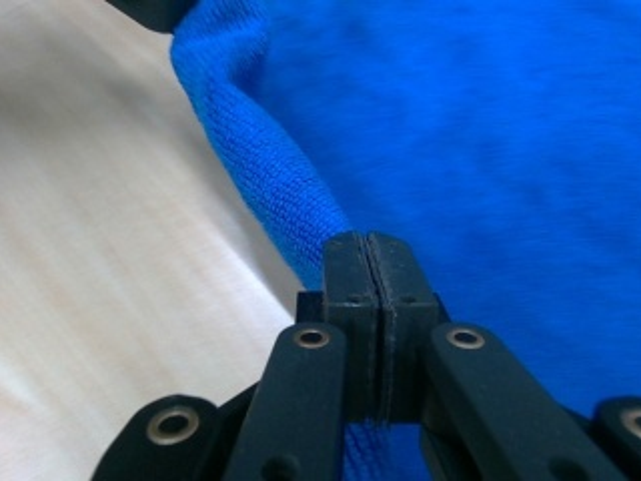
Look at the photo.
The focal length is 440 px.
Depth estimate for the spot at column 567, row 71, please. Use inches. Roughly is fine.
Roughly 7 inches.
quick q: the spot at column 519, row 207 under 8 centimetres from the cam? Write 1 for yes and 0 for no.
0
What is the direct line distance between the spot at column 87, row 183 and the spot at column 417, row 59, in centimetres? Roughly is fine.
My estimate is 16 centimetres.
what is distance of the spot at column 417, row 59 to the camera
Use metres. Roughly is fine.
It's 0.20 metres away.
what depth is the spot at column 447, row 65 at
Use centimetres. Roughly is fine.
Approximately 20 centimetres.
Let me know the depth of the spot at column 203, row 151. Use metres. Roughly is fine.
It's roughly 0.19 metres from the lens.
